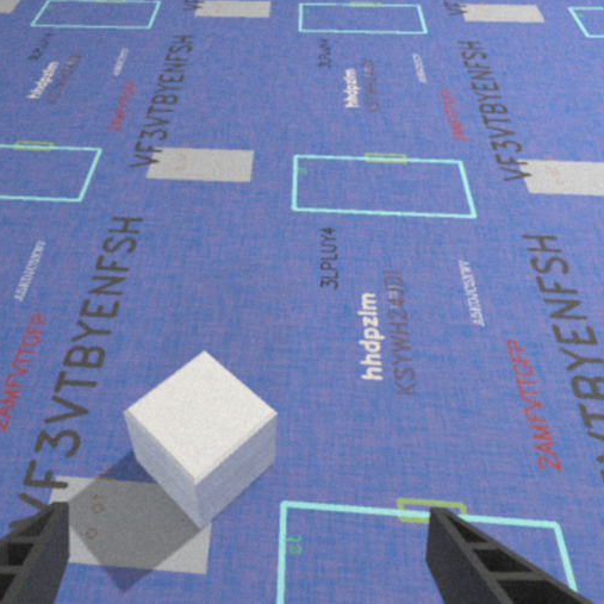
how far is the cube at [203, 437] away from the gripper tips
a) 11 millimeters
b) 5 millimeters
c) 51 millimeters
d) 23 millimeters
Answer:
c)
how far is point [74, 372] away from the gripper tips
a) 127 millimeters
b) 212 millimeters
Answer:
a)
